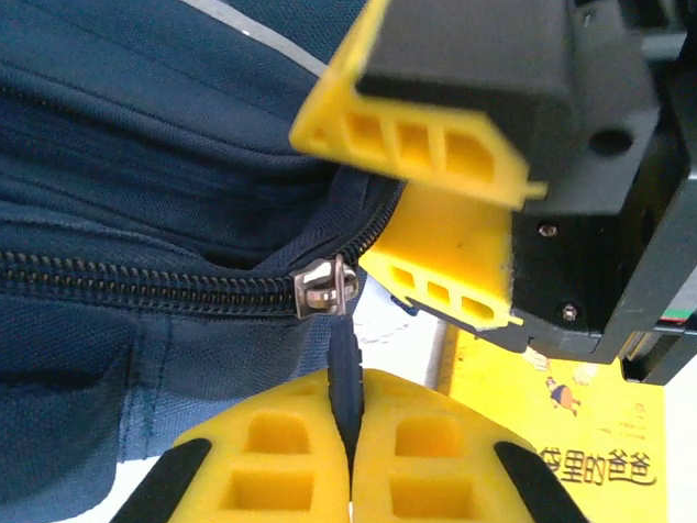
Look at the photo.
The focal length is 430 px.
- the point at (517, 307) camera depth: 11 cm
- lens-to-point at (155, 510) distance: 5 cm
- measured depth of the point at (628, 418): 24 cm
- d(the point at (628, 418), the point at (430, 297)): 19 cm
